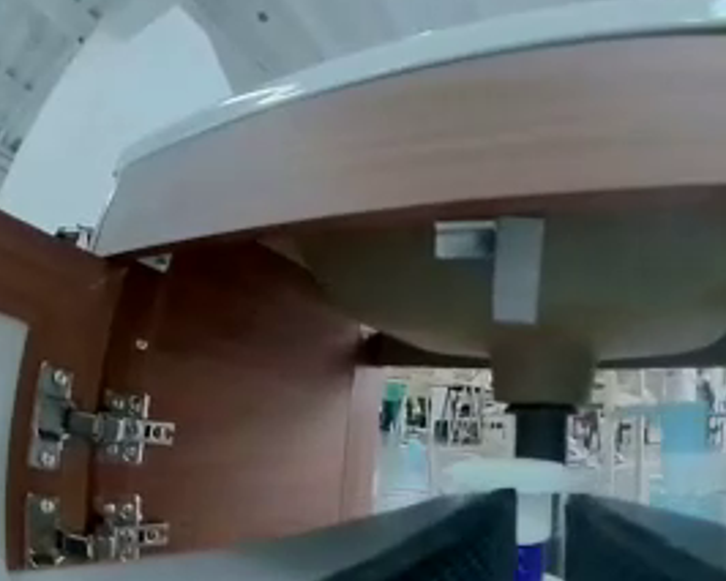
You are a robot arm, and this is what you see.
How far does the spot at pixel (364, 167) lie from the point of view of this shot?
Depth: 162mm.
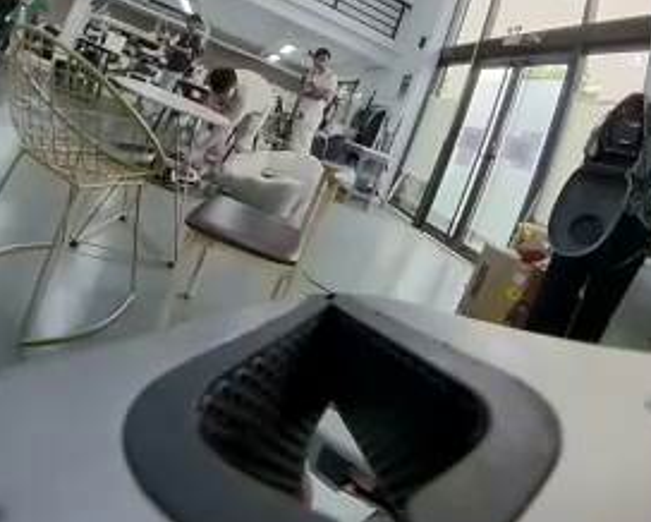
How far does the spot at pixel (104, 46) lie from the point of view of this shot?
Depth: 3381mm.
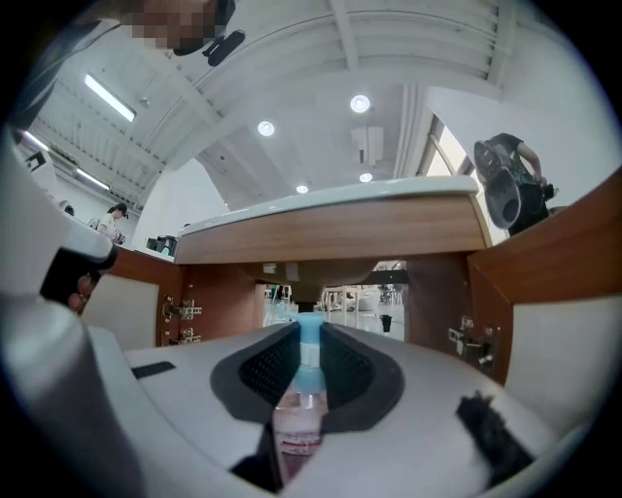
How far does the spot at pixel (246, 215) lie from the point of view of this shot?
Depth: 219mm.
